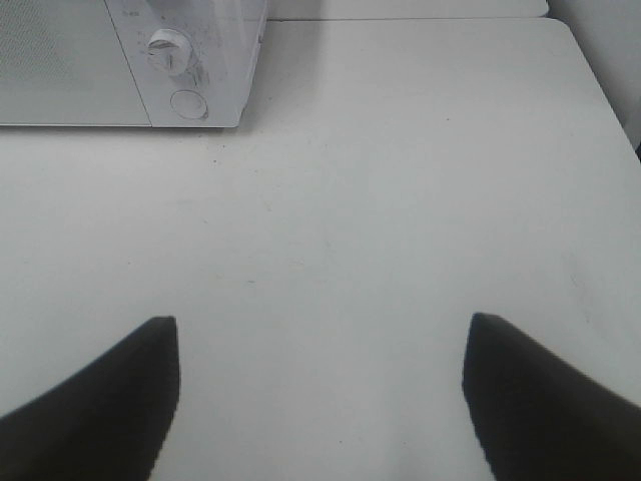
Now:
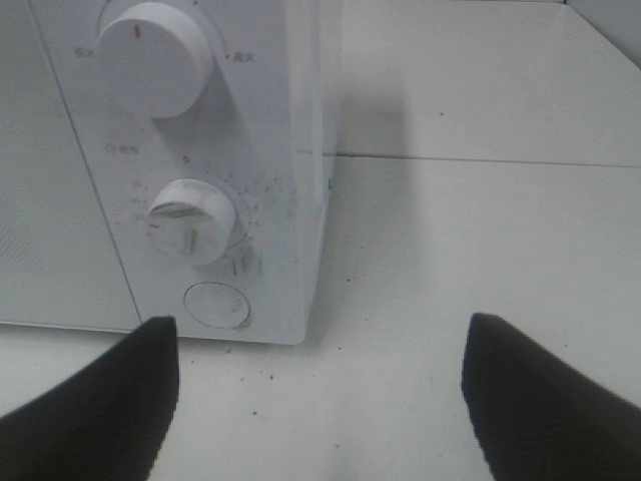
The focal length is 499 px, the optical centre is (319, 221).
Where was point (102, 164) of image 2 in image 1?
[120, 23]
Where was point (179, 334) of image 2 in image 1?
[171, 125]
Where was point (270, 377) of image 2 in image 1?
[223, 146]
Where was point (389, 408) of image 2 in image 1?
[285, 156]
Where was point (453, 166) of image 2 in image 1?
[351, 25]
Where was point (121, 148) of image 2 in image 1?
[129, 13]
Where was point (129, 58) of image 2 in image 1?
out of view
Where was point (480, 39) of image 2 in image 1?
out of view
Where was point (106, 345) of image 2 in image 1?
[129, 136]
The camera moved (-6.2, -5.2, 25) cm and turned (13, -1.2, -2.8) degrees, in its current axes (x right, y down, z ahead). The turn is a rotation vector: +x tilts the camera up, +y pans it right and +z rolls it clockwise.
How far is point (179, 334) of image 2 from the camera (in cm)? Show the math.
Same point in image 1: (171, 125)
Lens distortion: small
Without the rotation = (171, 125) rotated by (-13, 1.2, 2.8) degrees = (187, 233)
Shift in y = 233 − 334 = -101 px
Pixels from centre = 233 − 221 = 12 px
Depth = (focal length × move down − pixels from centre × move ahead) ÷ shift = (499 × (-5.2) − 12 × 25) ÷ (-101) = (-2594.8 − 300) ÷ (-101) = -2894.8 ÷ (-101) = 28.7 cm
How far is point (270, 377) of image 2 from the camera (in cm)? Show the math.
Same point in image 1: (223, 146)
Lens distortion: small
Without the rotation = (223, 146) rotated by (-13, 1.2, 2.8) degrees = (236, 256)
Shift in y = 256 − 377 = -121 px
Pixels from centre = 256 − 221 = 35 px
Depth = (focal length × move down − pixels from centre × move ahead) ÷ shift = (499 × (-5.2) − 35 × 25) ÷ (-121) = (-2594.8 − 875) ÷ (-121) = -3469.8 ÷ (-121) = 28.7 cm
